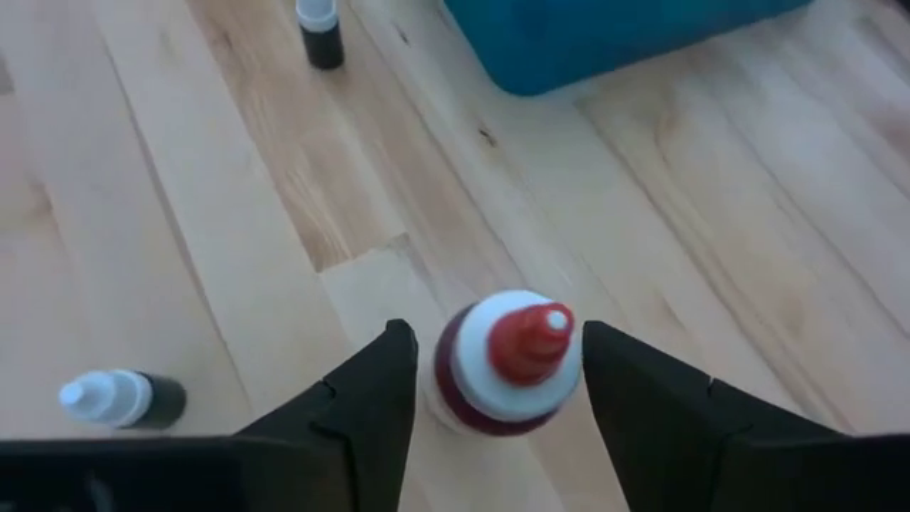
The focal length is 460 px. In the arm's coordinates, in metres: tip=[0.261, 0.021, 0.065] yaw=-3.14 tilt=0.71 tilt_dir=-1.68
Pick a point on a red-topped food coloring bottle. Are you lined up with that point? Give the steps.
Red-topped food coloring bottle: at (508, 361)
Spot straight below the gripper: (501, 337)
Offset right in the image ≈ -0.002 m
Offset up in the image ≈ -0.009 m
Image right, in the arm's axes = (cos(yaw), sin(yaw)) = (cos(-3.14), sin(-3.14)) = (-1.000, -0.002)
Image up, in the arm's axes = (-sin(yaw), cos(yaw)) = (0.002, -1.000)
Move = offset right * image right + offset up * image up = -0.002 * (-1.000, -0.002) + (-0.009) * (0.002, -1.000) = (0.002, 0.009) m
Target = tip + move = (0.261, 0.021) + (0.002, 0.009) = (0.263, 0.030) m
Distance to move = sqrt(0.002^2 + 0.009^2) = 0.009 m
Lined up (within 0.02 m)? 0.009 < 0.02, so yes
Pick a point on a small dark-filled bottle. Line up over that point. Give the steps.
Small dark-filled bottle: at (127, 401)
Spot straight below the gripper: (501, 337)
Offset right in the image ≈ -0.109 m
Offset up in the image ≈ -0.014 m
Image right, in the arm's axes = (cos(yaw), sin(yaw)) = (cos(-3.14), sin(-3.14)) = (-1.000, -0.002)
Image up, in the arm's axes = (-sin(yaw), cos(yaw)) = (0.002, -1.000)
Move = offset right * image right + offset up * image up = -0.109 * (-1.000, -0.002) + (-0.014) * (0.002, -1.000) = (0.109, 0.014) m
Target = tip + move = (0.261, 0.021) + (0.109, 0.014) = (0.370, 0.035) m
Distance to move = sqrt(0.109^2 + 0.014^2) = 0.110 m
Lined up already (within 0.02 m)? 0.110 >= 0.02, so no
